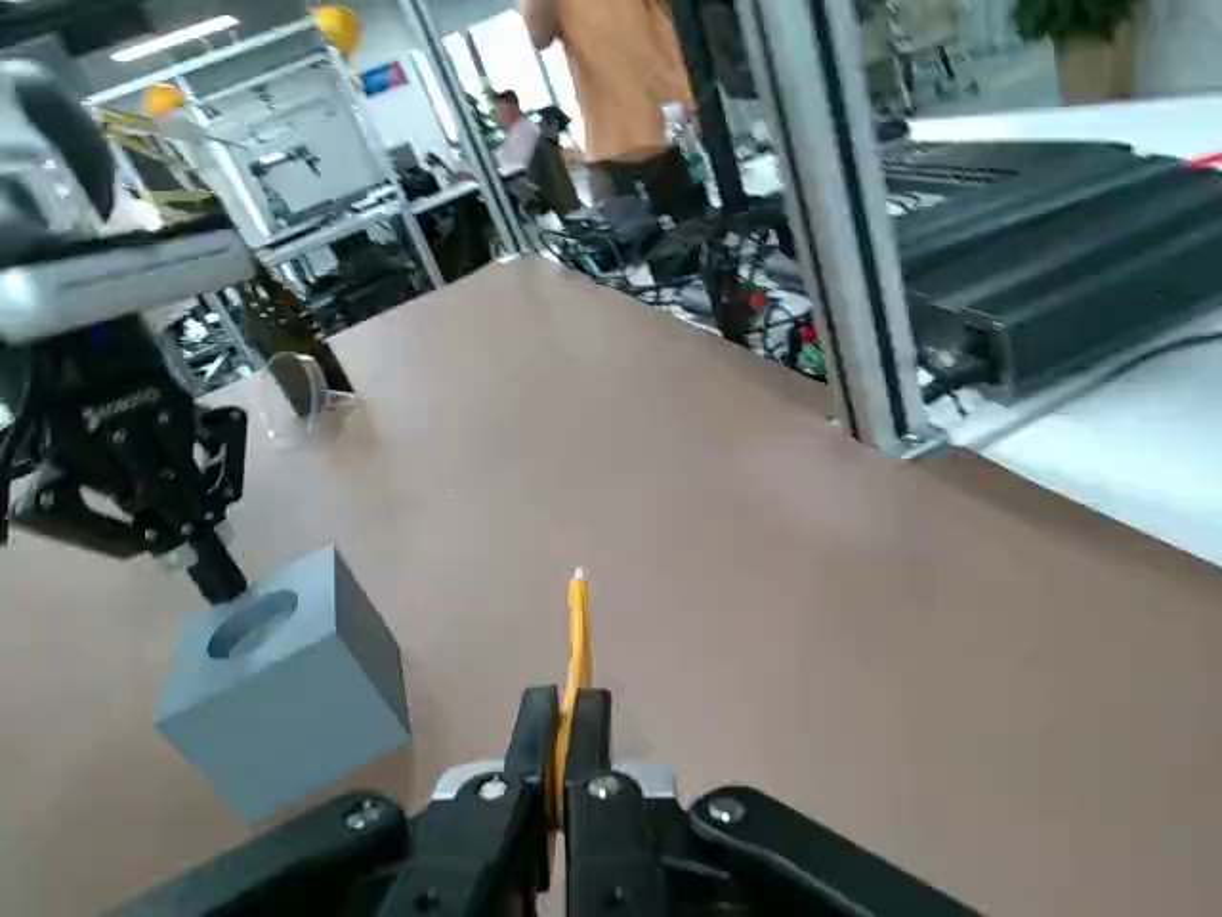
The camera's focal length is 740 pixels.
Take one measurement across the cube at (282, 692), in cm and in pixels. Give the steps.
Actual size ≈ 10.7 cm
Opposite edges: (231, 604), (333, 781)
Apparent size = √((333 − 231)² + (781 − 604)²) = 204 px
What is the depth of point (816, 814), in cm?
27.2
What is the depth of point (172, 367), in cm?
40.7
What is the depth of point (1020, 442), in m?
0.42
